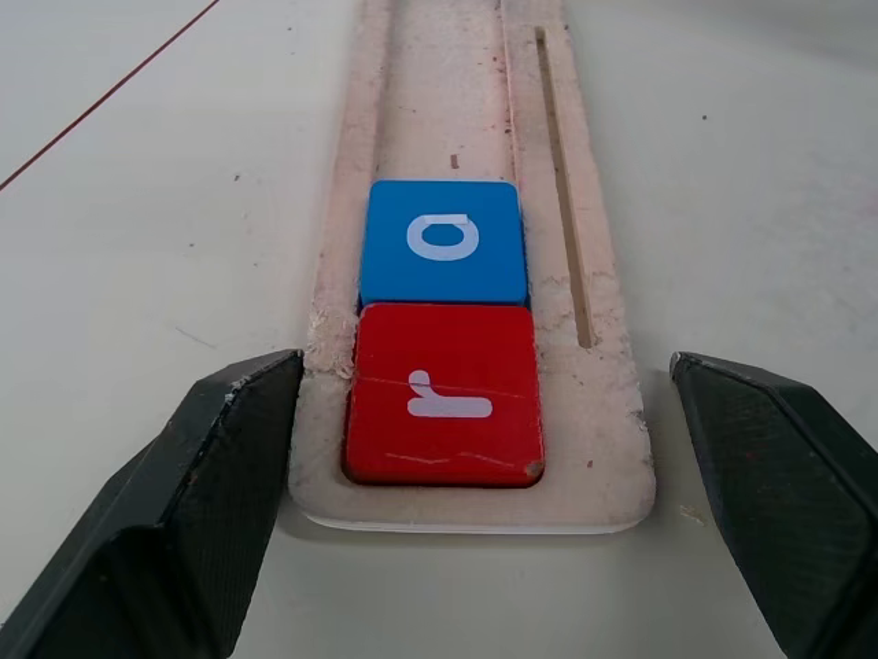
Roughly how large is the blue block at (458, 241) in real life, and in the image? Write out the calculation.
Actual size ≈ 3.1 cm
Edges: (365, 243), (521, 241)
Size in the image = sqrt((521 - 365)^2 + (243 - 241)^2) = 156 px
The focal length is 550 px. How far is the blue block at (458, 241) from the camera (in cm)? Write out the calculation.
Depth = focal length * actual size / size in the image = 550 * 3.1 / 156 = 10.9 cm
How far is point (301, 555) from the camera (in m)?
0.085
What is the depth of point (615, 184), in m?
0.124
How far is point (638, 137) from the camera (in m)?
0.132
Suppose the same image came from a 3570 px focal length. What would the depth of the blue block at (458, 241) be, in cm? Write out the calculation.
Depth = focal length * actual size / size in the image = 3570 * 3.1 / 156 = 70.9 cm
